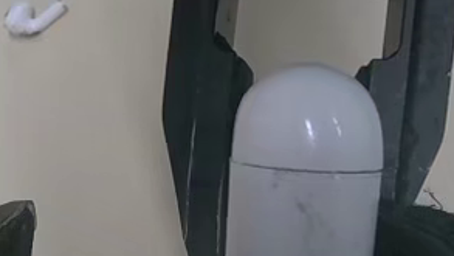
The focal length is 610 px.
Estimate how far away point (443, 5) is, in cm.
10.9
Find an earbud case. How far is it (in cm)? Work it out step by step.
Pixel: (306, 228)
Edges: (226, 211), (375, 220)
Size in pixels = sqrt((375 - 226)^2 + (220 - 211)^2) = 149 px
Physical size ≈ 2.2 cm
Depth = focal length * physical size / size in pixels = 610 * 2.2 / 149 = 9.0 cm
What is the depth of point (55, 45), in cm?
31.0
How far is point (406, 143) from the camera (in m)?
0.108
